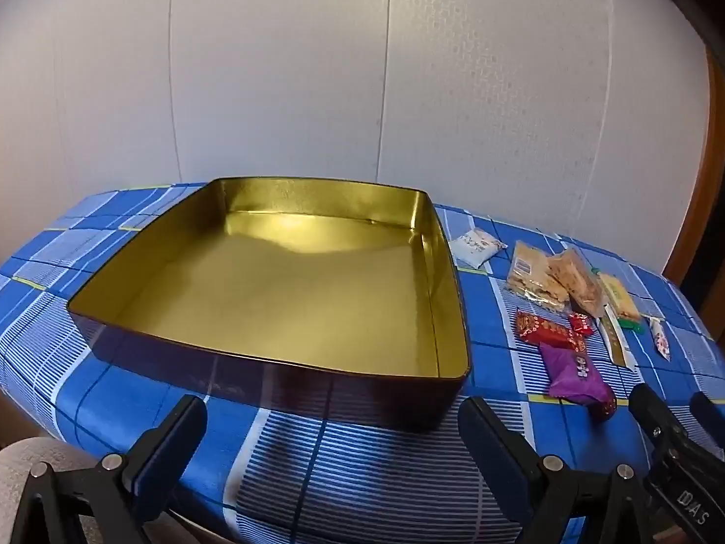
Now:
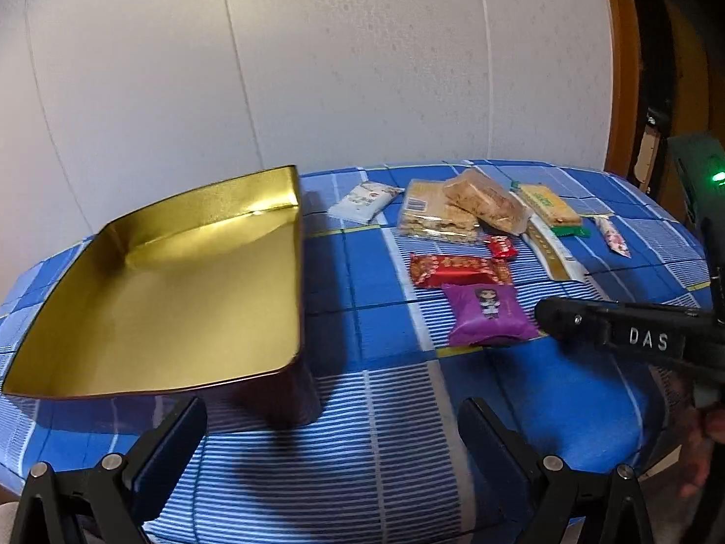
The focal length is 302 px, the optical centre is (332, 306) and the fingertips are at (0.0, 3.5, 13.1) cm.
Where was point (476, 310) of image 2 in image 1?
[573, 371]
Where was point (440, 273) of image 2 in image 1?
[539, 332]
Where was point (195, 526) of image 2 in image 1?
[299, 508]
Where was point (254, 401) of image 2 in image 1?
[392, 400]
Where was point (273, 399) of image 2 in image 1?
[416, 402]
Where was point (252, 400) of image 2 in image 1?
[391, 399]
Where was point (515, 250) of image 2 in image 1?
[591, 330]
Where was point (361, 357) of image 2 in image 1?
[473, 384]
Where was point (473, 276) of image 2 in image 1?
[562, 342]
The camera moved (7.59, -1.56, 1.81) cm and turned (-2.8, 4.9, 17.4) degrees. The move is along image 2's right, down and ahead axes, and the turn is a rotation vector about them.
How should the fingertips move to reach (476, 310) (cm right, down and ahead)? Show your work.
In image 1: (573, 371)
Lens distortion: too large to triangulate
Depth by eye ≈ 16.0 cm
Right of the camera ≈ 8.3 cm
Down from the camera ≈ 0.2 cm
Offset = (right, down, depth) - fingertips = (8.3, 0.2, 16.0) - (0.0, 3.5, 13.1) = (8.3, -3.3, 2.9) cm
If I closed now, would that point be between the fingertips? no
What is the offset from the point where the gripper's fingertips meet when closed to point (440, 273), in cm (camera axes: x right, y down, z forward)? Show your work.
In image 1: (539, 332)
Lens distortion: too large to triangulate
Depth by eye ≈ 20.7 cm
Right of the camera ≈ 7.8 cm
Down from the camera ≈ -2.4 cm
Offset = (right, down, depth) - fingertips = (7.8, -2.4, 20.7) - (0.0, 3.5, 13.1) = (7.8, -5.9, 7.6) cm
If I closed now, would that point be between the fingertips? no
